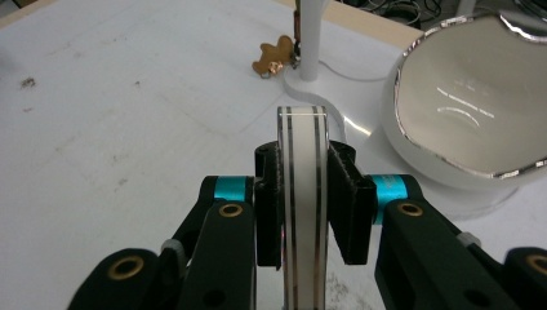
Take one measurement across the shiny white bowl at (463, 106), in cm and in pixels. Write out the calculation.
Physical size: about 13.0 cm
Edges: (464, 18), (464, 189)
Size in pixels = 189 - 18 = 171 px
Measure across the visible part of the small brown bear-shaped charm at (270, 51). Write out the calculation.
Physical size: about 3.4 cm
Edges: (263, 44), (282, 65)
Size in pixels = sqrt((282 - 263)^2 + (65 - 44)^2) = 28 px
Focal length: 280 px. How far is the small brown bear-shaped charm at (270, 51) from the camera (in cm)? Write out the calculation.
Distance = focal length * physical size / size in pixels = 280 * 3.4 / 28 = 34.0 cm
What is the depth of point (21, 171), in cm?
29.7
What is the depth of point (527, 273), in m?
0.05
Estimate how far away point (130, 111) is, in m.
0.33
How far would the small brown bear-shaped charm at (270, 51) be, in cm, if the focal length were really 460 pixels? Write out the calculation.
Distance = focal length * physical size / size in pixels = 460 * 3.4 / 28 = 55.9 cm
